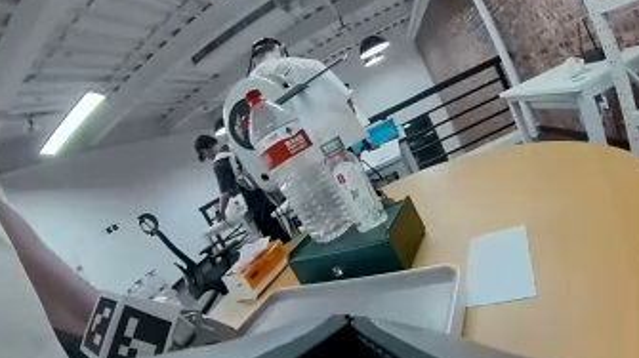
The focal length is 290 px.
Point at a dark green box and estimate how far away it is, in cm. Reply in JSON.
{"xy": [386, 248], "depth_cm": 43.9}
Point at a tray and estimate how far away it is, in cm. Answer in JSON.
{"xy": [420, 298], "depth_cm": 35.6}
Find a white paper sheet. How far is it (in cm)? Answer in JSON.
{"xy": [500, 261], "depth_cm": 35.9}
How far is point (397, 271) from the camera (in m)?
0.441
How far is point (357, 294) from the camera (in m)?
0.436
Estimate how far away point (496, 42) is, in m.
2.673
